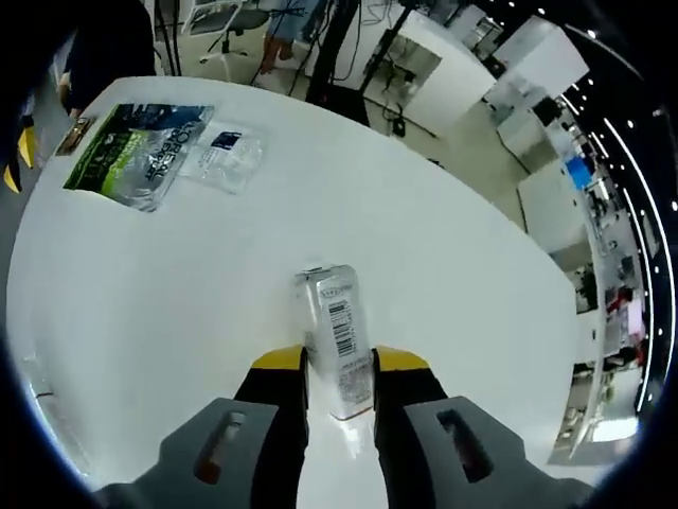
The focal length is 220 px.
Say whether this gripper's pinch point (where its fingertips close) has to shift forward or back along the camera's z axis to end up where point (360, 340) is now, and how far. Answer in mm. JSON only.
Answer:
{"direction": "back", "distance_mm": 29}

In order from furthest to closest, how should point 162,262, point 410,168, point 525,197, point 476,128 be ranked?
point 476,128 → point 525,197 → point 410,168 → point 162,262

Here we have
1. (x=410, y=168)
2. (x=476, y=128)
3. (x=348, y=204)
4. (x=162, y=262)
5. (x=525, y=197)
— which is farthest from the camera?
(x=476, y=128)

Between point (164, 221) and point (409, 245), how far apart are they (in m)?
0.192

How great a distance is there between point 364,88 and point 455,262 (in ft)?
4.404

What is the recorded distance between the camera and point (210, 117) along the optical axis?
15.5 cm

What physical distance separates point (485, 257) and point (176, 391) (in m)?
0.310

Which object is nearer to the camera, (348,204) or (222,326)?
(222,326)

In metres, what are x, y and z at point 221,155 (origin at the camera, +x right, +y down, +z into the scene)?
(-0.094, -0.075, 0.149)

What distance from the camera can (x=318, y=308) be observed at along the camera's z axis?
8.9cm

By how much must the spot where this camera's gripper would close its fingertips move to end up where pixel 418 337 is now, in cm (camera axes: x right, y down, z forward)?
(5.0, 1.4, 3.2)

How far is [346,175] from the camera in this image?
0.182 meters

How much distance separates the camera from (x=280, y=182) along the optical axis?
160mm

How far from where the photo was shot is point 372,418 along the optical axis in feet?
0.417

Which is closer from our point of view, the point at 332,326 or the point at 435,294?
the point at 332,326

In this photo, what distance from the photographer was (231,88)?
173 mm

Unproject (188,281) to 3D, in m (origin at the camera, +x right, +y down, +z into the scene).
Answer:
(-0.097, 0.020, 0.118)

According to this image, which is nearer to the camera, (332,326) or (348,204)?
(332,326)

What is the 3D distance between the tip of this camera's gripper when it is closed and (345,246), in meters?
0.068

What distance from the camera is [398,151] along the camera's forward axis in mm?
217

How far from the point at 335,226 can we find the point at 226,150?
4.32 inches

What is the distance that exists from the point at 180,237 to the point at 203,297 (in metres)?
0.045

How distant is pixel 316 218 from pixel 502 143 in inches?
135.92

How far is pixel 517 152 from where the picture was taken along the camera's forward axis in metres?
2.190

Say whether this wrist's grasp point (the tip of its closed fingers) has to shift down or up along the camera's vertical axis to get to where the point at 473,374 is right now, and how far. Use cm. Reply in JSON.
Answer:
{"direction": "down", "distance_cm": 6.7}

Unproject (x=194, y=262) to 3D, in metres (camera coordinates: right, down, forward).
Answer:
(-0.094, 0.008, 0.122)

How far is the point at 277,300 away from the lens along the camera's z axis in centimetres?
13.5
